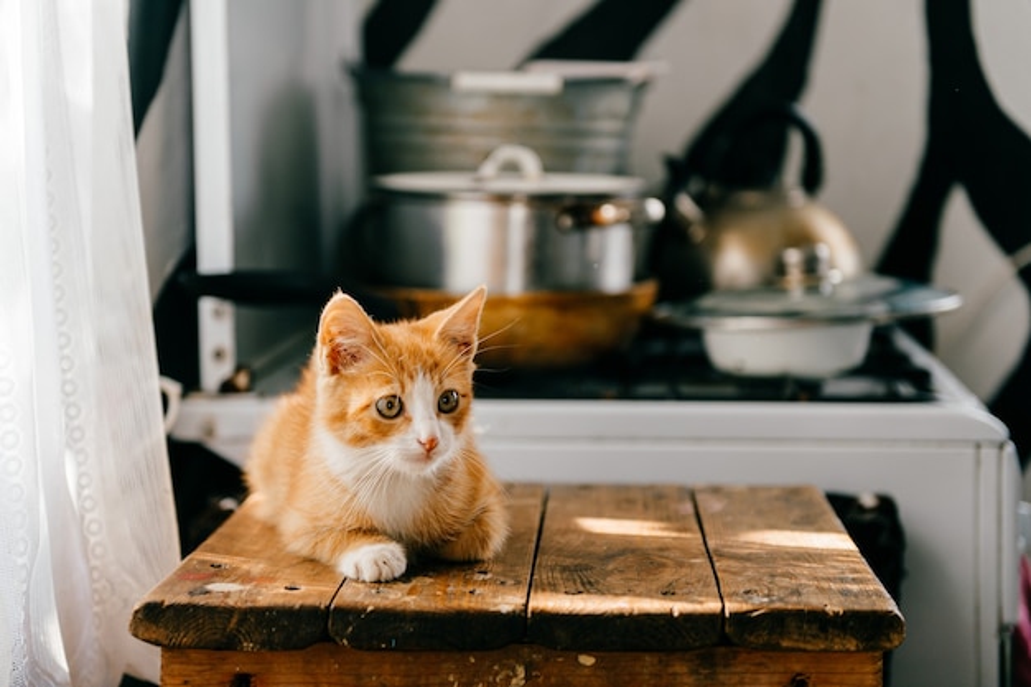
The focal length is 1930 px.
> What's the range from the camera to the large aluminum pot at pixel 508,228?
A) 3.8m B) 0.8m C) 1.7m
C
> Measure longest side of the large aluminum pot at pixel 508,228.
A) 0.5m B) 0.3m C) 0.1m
B
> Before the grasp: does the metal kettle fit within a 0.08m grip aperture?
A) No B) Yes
A
